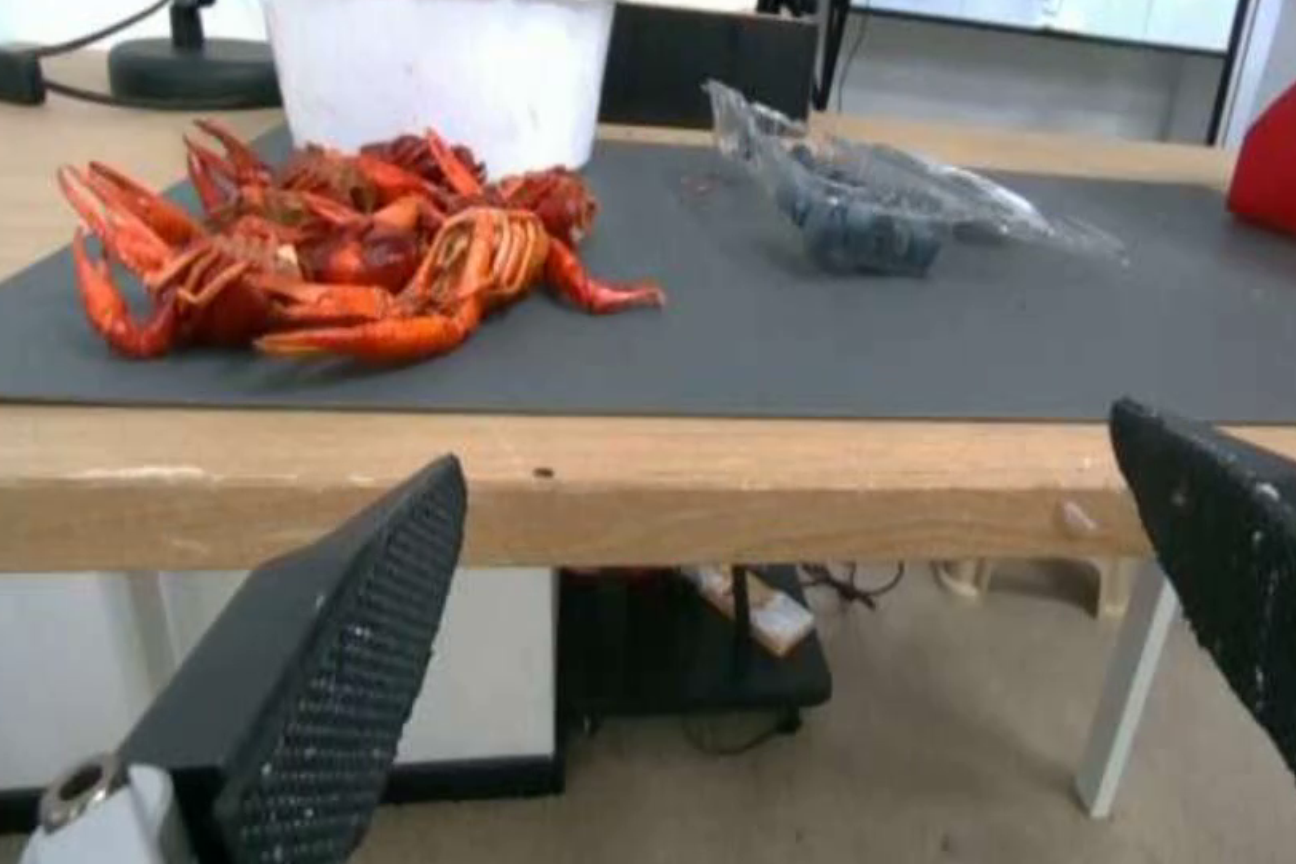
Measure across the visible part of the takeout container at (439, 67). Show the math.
True size ≈ 18.5 cm
Endpoints: (276, 55), (601, 79)
Apparent size = √((601 − 276)² + (79 − 55)²) = 326 px
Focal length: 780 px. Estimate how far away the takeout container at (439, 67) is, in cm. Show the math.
Depth = focal length × true size ÷ apparent size = 780 × 18.5 ÷ 326 = 44.3 cm
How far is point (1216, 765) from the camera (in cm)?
127.7
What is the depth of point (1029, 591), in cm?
160.0
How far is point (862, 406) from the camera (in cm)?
27.7
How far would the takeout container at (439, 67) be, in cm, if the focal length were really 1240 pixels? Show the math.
Depth = focal length × true size ÷ apparent size = 1240 × 18.5 ÷ 326 = 70.4 cm
